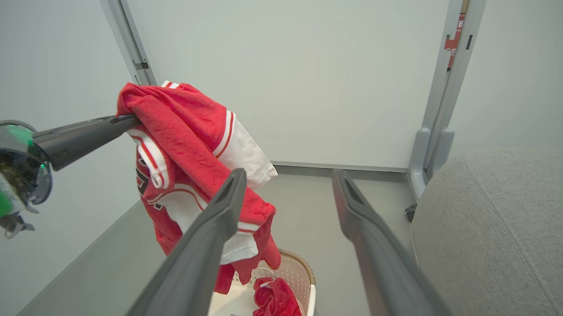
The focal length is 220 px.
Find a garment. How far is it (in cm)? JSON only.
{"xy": [274, 297], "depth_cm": 44.2}
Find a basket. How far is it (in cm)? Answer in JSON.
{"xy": [233, 304], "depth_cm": 51.2}
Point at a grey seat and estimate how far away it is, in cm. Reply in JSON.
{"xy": [487, 222], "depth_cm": 27.2}
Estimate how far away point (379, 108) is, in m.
0.672
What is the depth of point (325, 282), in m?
0.531
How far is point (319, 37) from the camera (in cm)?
61.2
